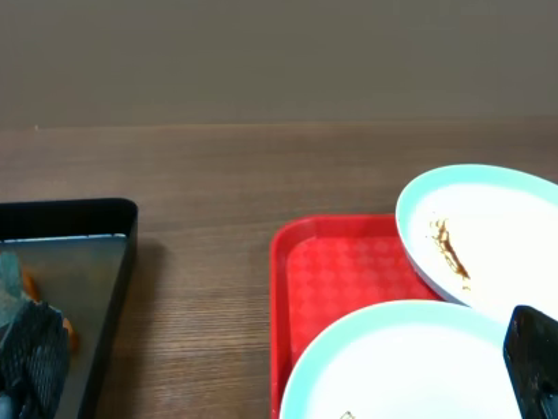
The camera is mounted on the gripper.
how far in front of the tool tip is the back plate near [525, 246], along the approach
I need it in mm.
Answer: 239 mm.
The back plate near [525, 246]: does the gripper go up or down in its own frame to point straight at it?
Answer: Down.
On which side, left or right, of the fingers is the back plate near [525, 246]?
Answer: Right.
